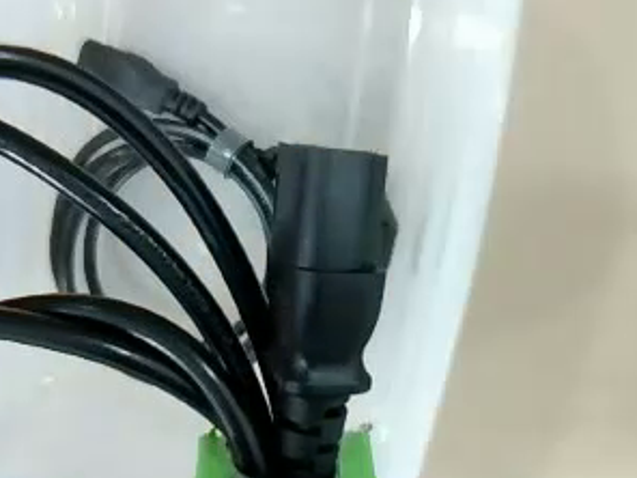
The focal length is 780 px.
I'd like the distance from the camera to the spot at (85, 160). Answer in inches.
~14 inches.
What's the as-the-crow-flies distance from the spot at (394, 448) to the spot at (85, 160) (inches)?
~7 inches.
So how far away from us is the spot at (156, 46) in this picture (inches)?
~13 inches.
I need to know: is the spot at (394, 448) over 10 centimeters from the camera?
Yes.
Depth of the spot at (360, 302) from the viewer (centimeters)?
~13 centimeters.
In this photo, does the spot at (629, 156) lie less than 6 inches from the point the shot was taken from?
No.
